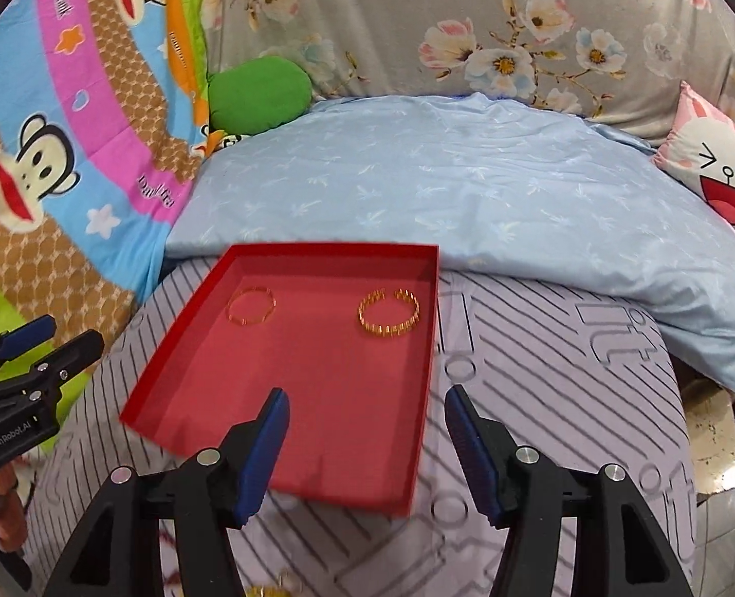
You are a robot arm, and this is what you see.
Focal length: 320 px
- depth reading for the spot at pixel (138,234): 421 mm
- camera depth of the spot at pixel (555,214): 362 mm
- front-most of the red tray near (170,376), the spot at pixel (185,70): the red tray near (170,376)
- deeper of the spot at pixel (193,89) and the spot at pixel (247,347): the spot at pixel (193,89)
